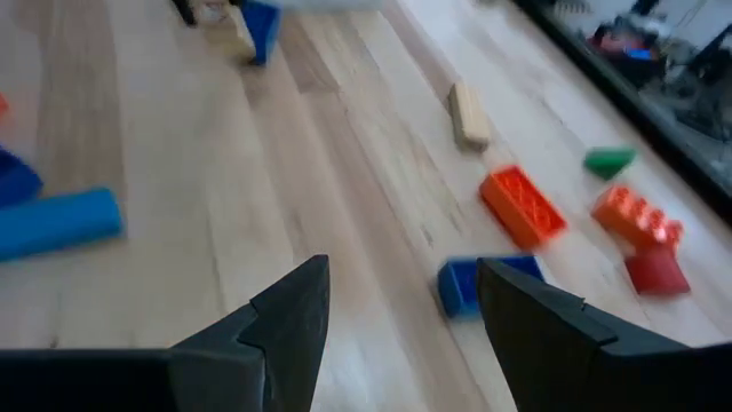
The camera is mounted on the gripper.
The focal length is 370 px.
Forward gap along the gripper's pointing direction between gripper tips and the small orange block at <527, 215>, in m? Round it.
Around 0.15 m.
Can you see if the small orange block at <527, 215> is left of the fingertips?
No.
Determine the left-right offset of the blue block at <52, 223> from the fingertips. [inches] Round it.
7 in to the left.
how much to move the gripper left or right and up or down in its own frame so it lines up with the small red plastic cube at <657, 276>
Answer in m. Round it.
0.20 m to the right / 0.09 m down.
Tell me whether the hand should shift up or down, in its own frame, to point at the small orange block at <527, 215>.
Down.
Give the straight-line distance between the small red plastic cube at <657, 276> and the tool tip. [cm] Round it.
Around 26 cm.
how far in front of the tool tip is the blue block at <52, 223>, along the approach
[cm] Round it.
Around 8 cm.
